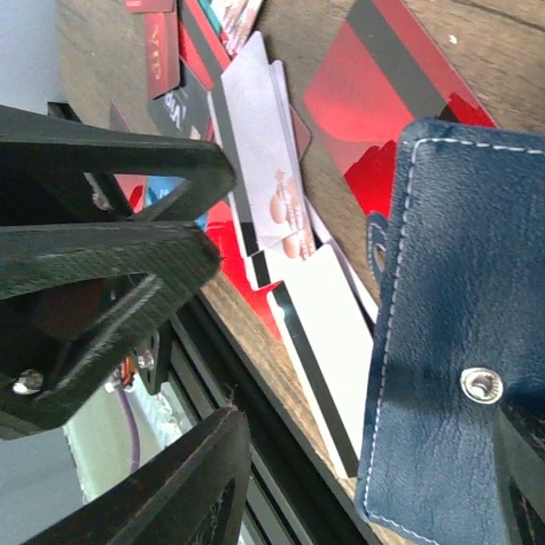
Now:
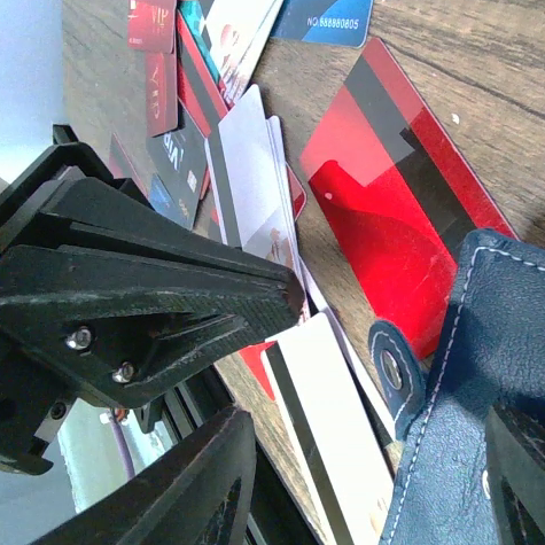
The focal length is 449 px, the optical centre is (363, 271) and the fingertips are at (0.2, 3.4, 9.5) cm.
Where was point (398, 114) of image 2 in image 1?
[398, 42]
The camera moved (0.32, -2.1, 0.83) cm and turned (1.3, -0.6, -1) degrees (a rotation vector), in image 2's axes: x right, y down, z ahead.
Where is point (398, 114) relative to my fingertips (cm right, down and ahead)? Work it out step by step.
Same point in image 1: (398, 42)
Lens distortion: small
With the camera's turn undone = (398, 42) rotated by (-1.3, 0.6, 1) degrees = (406, 55)
Disparity in y = 55 - 114 = -59 px
Pixels from centre = 55 - 271 = -216 px
Depth = (focal length * move down - pixels from centre * move ahead) / disparity = (449 * (-2.1) - (-216) * 0.83) / (-59) = (-942.9 - (-179.28)) / (-59) = -763.62 / (-59) = 12.9 cm
Right of the camera = (x - centre x) * depth / focal length = (398 - 363) * 12.9 / 449 = 1.0 cm
Down from the camera = (y - centre y) * depth / focal length = (114 - 271) * 12.9 / 449 = -4.5 cm
From the fingertips = (right, down, depth) - fingertips = (1.0, -4.5, 12.9) - (0.2, 3.4, 9.5) = (0.8, -7.9, 3.4) cm
Between the fingers? no
